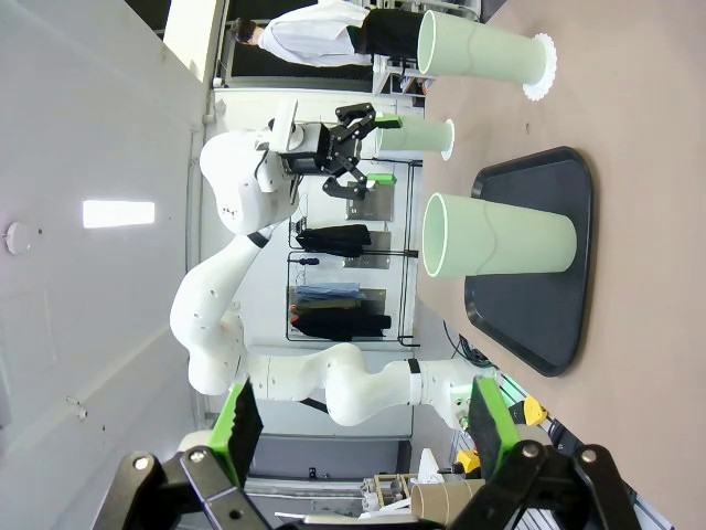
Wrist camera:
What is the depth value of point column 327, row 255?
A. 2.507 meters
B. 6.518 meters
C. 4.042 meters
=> C
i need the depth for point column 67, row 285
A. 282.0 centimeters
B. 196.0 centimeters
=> B
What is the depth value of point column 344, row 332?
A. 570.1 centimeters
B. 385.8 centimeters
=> B
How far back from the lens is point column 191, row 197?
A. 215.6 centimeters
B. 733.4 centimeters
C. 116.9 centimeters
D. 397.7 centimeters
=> D
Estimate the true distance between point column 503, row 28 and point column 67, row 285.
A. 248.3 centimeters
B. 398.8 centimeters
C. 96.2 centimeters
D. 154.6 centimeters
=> A
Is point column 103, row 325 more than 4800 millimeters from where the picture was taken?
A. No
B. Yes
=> A
